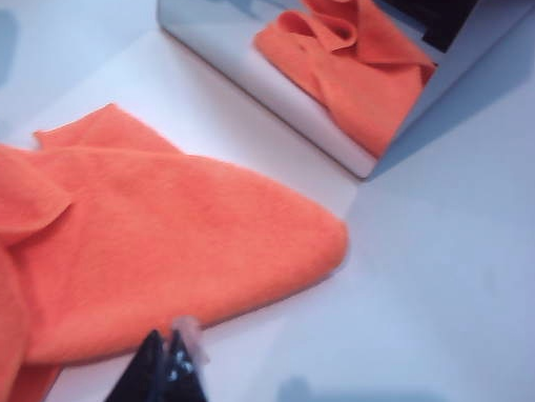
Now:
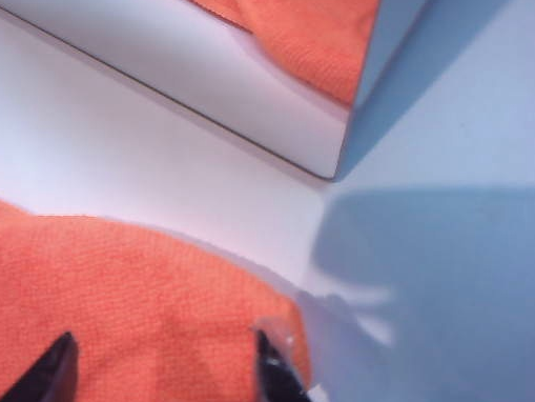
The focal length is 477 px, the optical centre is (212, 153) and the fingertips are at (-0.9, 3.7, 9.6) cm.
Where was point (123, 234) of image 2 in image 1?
[255, 177]
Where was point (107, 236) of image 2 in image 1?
[247, 176]
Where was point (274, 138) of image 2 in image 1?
[338, 152]
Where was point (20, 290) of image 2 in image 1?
[195, 192]
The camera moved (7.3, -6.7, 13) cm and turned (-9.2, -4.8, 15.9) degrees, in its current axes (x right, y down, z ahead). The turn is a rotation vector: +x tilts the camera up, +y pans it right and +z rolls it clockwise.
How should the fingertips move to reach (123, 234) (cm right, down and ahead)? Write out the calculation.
In image 1: (255, 177)
Lens distortion: small
Corrected for the turn = (255, 177) rotated by (9.2, 4.8, -15.9) degrees = (290, 82)
Shift in x = 290 − 123 = 167 px
Pixels from centre = 290 − 212 = 78 px
Depth = (focal length × move right − pixels from centre × move ahead) / shift = (477 × 7.3 − 78 × 13) / 167 = (3482.1 − 1014) / 167 = 2468.1 / 167 = 14.8 cm
Right of the camera = (x − centre x) × depth / focal length = (123 − 212) × 14.8 / 477 = -2.8 cm
Down from the camera = (y − centre y) × depth / focal length = (234 − 153) × 14.8 / 477 = 2.5 cm
From the fingertips = (right, down, depth) − fingertips = (-2.8, 2.5, 14.8) − (-0.9, 3.7, 9.6) = (-1.9, -1.2, 5.2) cm
Would the fingertips close on that exact spot? no
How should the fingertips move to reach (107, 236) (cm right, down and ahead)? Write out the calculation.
In image 1: (247, 176)
Lens distortion: small
Corrected for the turn = (247, 176) rotated by (9.2, 4.8, -15.9) degrees = (282, 84)
Shift in x = 282 − 107 = 175 px
Pixels from centre = 282 − 212 = 70 px
Depth = (focal length × move right − pixels from centre × move ahead) / shift = (477 × 7.3 − 70 × 13) / 175 = (3482.1 − 910) / 175 = 2572.1 / 175 = 14.7 cm
Right of the camera = (x − centre x) × depth / focal length = (107 − 212) × 14.7 / 477 = -3.2 cm
Down from the camera = (y − centre y) × depth / focal length = (236 − 153) × 14.7 / 477 = 2.6 cm
From the fingertips = (right, down, depth) − fingertips = (-3.2, 2.6, 14.7) − (-0.9, 3.7, 9.6) = (-2.3, -1.1, 5.1) cm
Would the fingertips close on that exact spot? no
